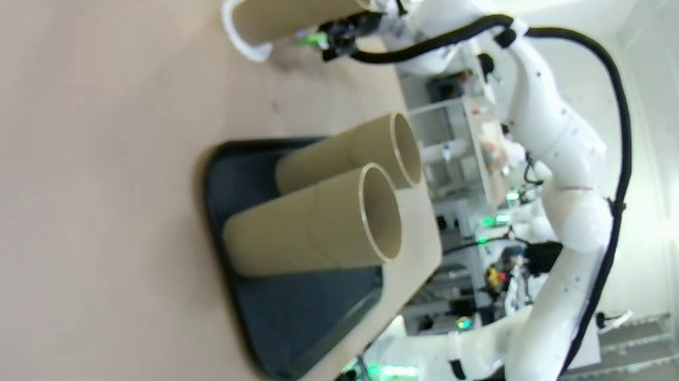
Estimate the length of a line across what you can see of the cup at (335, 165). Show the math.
Real size ≈ 16.8 cm
Endpoints: (275, 181), (416, 146)
Apparent size = sqrt((416 - 275)^2 + (181 - 146)^2) = 145 px
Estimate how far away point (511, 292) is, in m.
2.42
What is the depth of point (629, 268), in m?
4.60
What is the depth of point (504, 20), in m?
0.56
